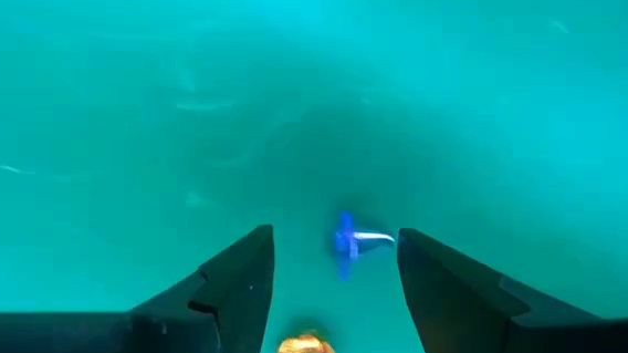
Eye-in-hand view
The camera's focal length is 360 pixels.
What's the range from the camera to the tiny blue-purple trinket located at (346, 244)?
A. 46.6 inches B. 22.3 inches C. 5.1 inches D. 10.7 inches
C. 5.1 inches

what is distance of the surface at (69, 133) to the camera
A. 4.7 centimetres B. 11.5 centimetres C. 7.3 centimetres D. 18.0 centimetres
B. 11.5 centimetres

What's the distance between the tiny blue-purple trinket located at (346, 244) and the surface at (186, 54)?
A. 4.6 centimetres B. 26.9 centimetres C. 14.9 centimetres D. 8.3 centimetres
D. 8.3 centimetres

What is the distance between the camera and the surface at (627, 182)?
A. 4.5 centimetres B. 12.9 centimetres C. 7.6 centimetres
B. 12.9 centimetres

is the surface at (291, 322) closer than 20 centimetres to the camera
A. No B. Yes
B. Yes

